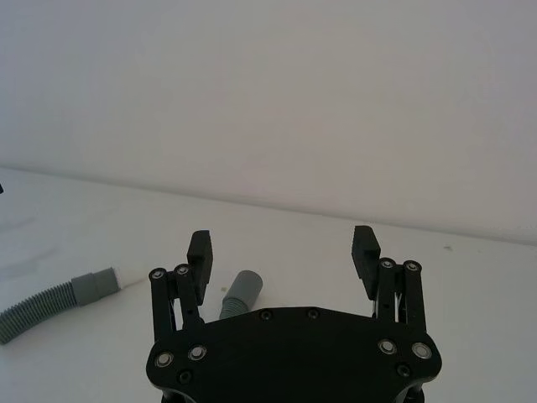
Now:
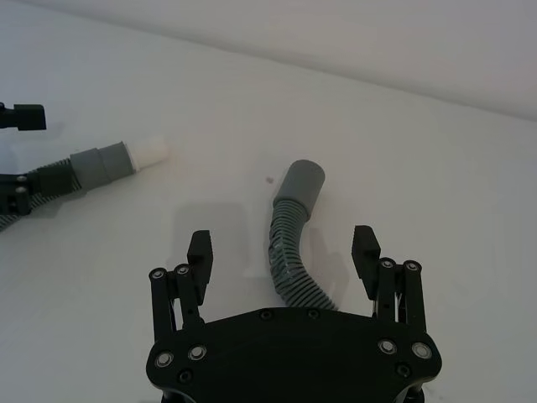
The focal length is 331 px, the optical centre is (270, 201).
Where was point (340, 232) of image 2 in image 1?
hidden
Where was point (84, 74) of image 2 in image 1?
[85, 222]
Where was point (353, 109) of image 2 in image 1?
[288, 234]
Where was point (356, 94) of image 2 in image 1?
[290, 223]
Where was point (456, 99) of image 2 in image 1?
[368, 221]
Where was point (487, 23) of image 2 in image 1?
[370, 171]
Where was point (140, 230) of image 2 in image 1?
[120, 332]
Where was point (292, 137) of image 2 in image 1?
[241, 257]
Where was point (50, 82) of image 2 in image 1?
[59, 229]
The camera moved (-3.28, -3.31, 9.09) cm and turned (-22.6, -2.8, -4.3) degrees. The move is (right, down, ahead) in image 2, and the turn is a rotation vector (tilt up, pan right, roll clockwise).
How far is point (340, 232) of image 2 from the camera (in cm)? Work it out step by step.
In image 1: hidden, so can't triangulate
Depth by eye ≈ 22.9 cm
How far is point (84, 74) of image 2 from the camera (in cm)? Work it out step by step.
In image 1: (85, 222)
Lens distortion: small
With the camera's turn undone = (85, 222) rotated by (22.6, 2.8, 4.3) degrees = (99, 74)
Disparity in x = 99 - 84 = 15 px
Pixels from centre = 99 - 270 = -171 px
Depth = (focal length * move right - pixels from centre * move ahead) / disparity = (331 * (-3.28) - (-171) * 9.09) / 15 = (-1085.68 - (-1554.39)) / 15 = 468.71 / 15 = 31.2 cm
